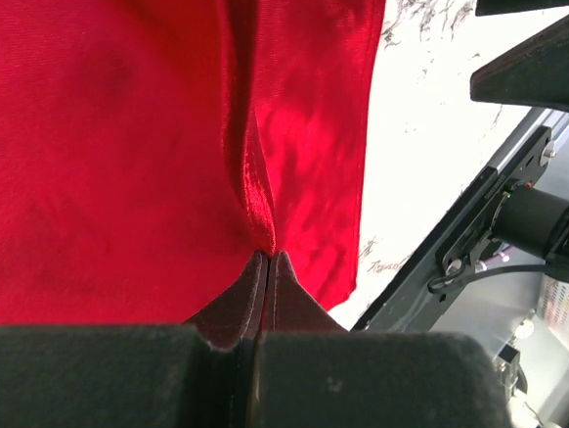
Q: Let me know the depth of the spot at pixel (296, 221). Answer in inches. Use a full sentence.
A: The spot at pixel (296, 221) has a depth from the camera of 8.5 in.
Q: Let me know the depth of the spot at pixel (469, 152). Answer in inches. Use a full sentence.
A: The spot at pixel (469, 152) has a depth from the camera of 12.7 in.
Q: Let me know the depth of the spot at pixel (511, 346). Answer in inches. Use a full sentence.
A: The spot at pixel (511, 346) has a depth from the camera of 29.3 in.
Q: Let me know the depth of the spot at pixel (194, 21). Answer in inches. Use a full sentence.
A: The spot at pixel (194, 21) has a depth from the camera of 5.3 in.
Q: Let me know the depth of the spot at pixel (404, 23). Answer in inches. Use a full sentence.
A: The spot at pixel (404, 23) has a depth from the camera of 8.3 in.
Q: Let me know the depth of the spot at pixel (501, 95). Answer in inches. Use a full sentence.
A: The spot at pixel (501, 95) has a depth from the camera of 5.8 in.
